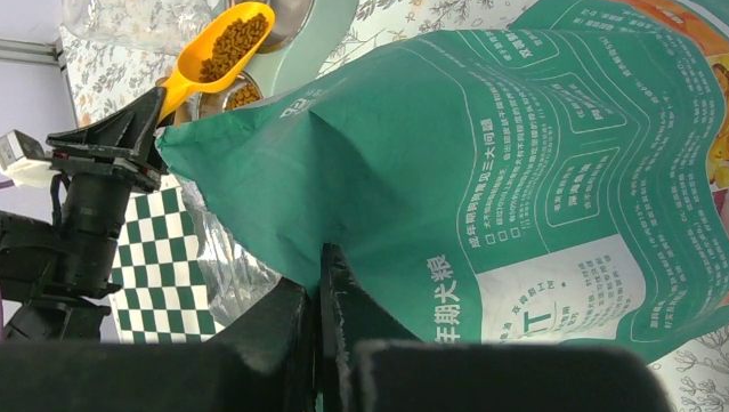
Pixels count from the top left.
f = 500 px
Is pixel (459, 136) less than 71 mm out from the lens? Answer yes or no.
No.

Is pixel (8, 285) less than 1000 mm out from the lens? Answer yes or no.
Yes.

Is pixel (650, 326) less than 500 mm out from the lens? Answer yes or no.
Yes.

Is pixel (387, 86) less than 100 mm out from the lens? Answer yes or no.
No.

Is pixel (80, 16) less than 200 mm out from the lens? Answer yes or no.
No.

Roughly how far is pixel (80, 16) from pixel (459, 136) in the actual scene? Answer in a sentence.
Going straight from pixel (80, 16) to pixel (459, 136) covers 435 mm.

